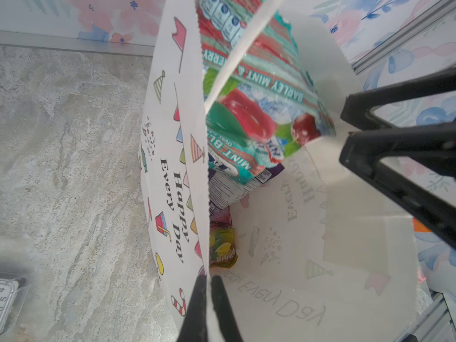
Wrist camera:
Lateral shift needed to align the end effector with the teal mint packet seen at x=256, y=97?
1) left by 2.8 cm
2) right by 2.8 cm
2
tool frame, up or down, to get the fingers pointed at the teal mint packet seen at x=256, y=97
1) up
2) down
1
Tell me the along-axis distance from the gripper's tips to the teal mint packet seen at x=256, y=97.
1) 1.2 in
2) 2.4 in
2
